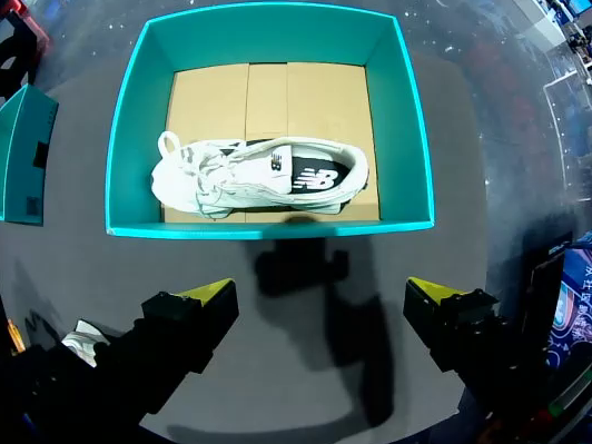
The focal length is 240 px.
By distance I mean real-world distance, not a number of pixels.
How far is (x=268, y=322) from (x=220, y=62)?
0.440 m

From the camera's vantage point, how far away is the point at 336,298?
36.4 centimetres

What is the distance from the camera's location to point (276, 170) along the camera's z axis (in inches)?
9.62

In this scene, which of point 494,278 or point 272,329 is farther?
point 494,278

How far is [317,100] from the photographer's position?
349 millimetres

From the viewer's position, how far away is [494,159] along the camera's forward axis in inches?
47.11

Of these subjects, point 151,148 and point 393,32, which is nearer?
point 393,32

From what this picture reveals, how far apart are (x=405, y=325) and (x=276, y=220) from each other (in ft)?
0.990

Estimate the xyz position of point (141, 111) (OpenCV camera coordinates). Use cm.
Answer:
(-22.2, -14.6, 25.4)

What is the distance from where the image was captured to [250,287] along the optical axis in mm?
354

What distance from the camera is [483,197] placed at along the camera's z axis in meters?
0.385

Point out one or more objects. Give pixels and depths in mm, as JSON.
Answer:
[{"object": "teal shoebox", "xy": [127, 132], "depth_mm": 228}]

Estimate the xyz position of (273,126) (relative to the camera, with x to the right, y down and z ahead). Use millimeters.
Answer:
(-38, -148, 345)

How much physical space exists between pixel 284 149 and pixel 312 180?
0.220 ft

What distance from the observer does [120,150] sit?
8.65 inches

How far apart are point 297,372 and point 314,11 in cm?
56.6

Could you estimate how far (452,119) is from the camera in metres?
0.378
